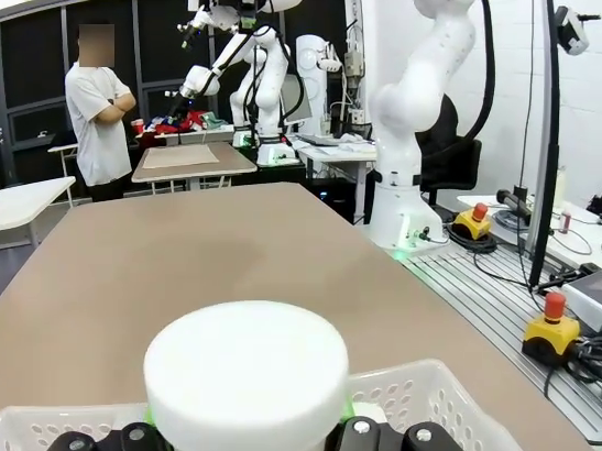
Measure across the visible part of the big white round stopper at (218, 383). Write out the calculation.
Actual size ≈ 5.2 cm
Edges: (145, 383), (346, 383)
Apparent size = 346 - 145 = 201 px
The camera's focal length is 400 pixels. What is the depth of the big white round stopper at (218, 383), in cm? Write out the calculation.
Distance from the camera = focal length * actual size / apparent size = 400 * 5.2 / 201 = 10.3 cm
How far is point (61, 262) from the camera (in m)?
0.619
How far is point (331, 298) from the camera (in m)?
0.473
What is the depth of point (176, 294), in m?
0.502
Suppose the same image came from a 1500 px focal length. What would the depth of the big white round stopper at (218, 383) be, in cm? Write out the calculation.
Distance from the camera = focal length * actual size / apparent size = 1500 * 5.2 / 201 = 38.8 cm
